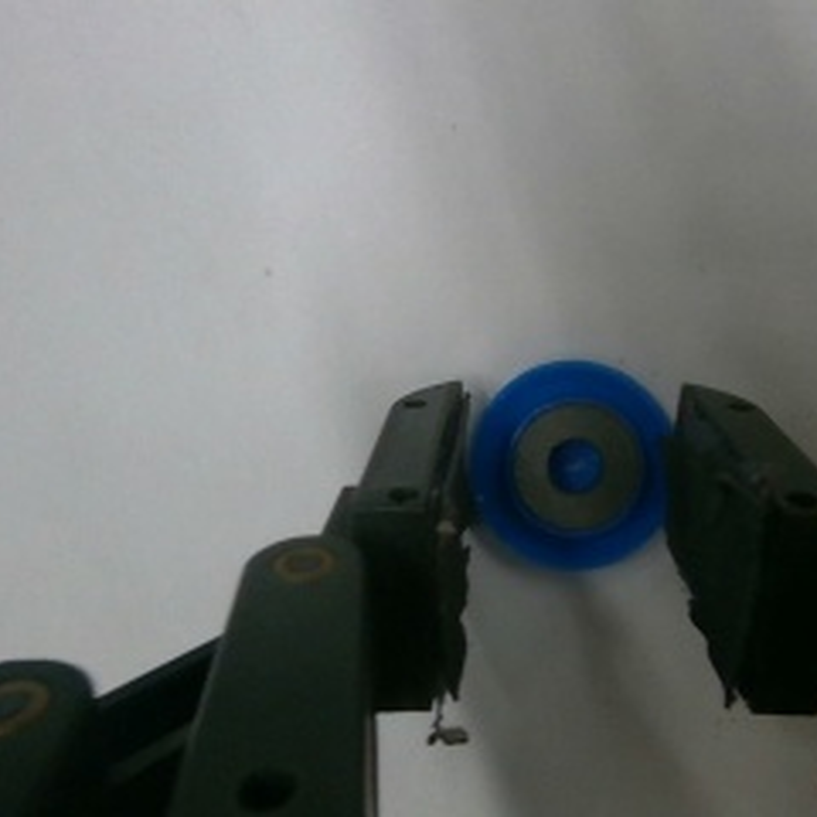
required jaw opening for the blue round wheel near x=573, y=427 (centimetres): 2.3
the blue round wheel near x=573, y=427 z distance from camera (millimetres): 88
